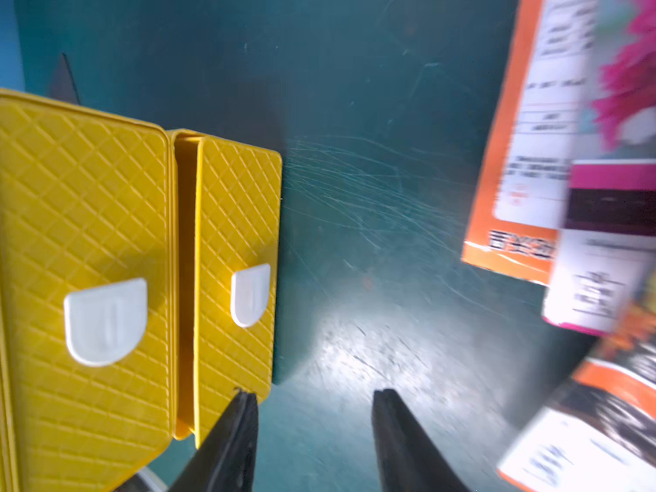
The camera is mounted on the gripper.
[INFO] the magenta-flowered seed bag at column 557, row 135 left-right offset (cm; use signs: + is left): -10.6
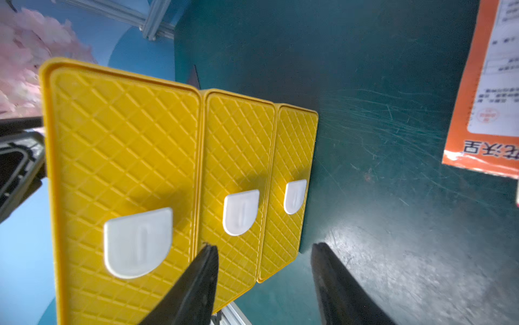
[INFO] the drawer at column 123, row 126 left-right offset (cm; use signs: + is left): 8.2
